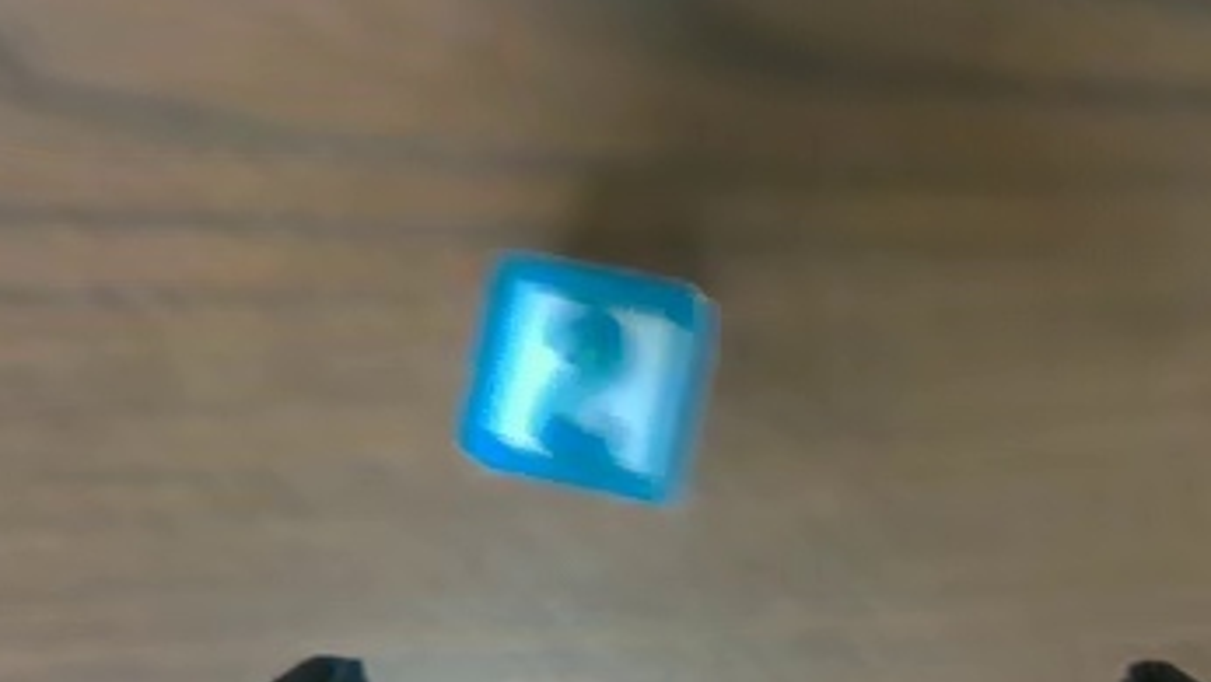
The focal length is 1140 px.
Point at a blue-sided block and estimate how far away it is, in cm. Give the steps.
Position in the image: (593, 354)
Opposite edges: (474, 353), (700, 399)
Span in the image = sqrt((700 - 474)**2 + (399 - 353)**2) = 231 px
True span ~ 3.2 cm
Depth = focal length * true span / span in the image = 1140 * 3.2 / 231 = 15.8 cm
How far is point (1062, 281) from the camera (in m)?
0.190
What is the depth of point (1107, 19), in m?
0.193
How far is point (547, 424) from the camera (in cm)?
15.5
